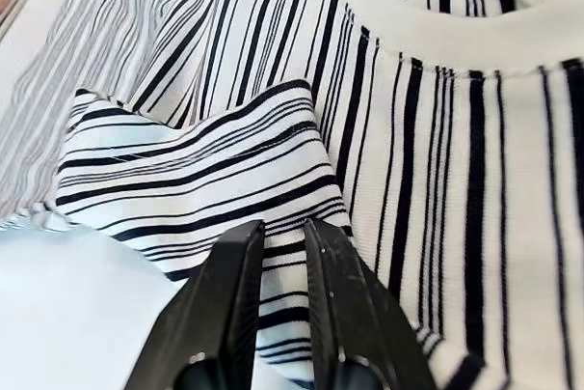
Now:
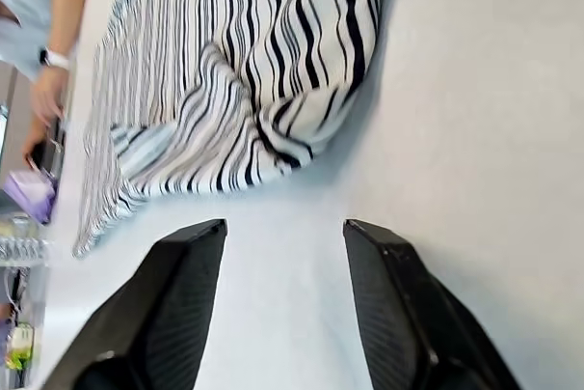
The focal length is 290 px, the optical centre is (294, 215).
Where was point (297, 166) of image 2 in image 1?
moved
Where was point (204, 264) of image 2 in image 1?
on the gripper
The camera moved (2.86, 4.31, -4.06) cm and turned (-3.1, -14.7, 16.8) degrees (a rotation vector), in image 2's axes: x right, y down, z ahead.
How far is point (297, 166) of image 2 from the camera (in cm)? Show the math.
In image 1: it moved, so can't triangulate
Depth: about 11.7 cm
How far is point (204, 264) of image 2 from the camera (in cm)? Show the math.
In image 1: it moves with the camera, so can't triangulate
Depth: about 8.1 cm
